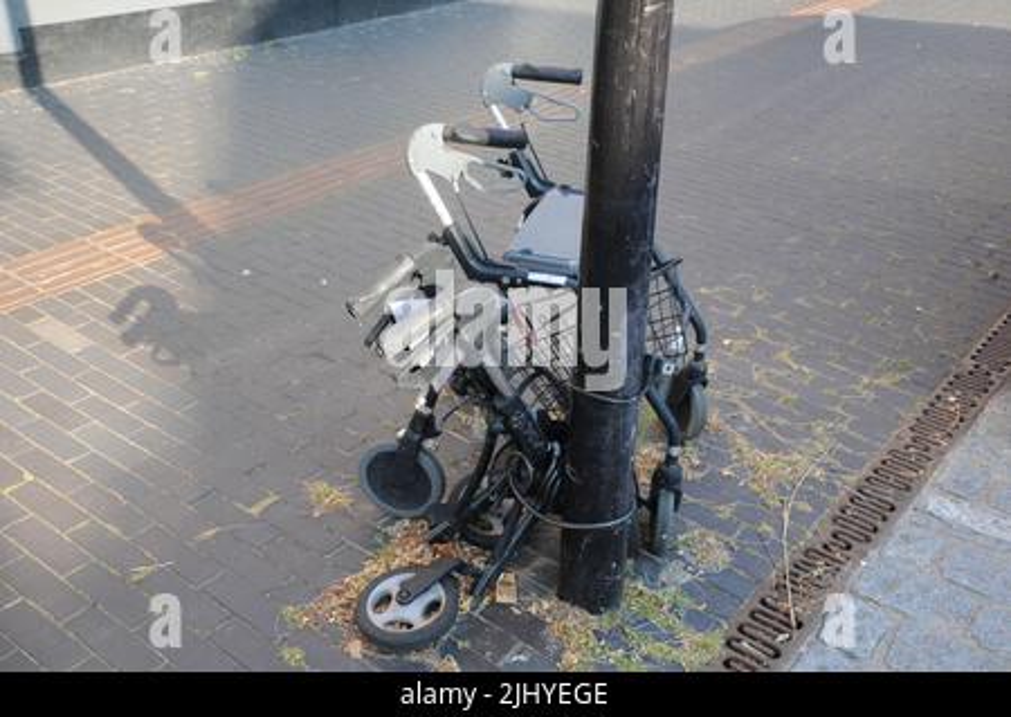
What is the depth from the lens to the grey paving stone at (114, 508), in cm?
392.6
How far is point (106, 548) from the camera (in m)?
3.742
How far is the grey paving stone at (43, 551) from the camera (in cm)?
373.4
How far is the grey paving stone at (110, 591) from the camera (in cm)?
353.3
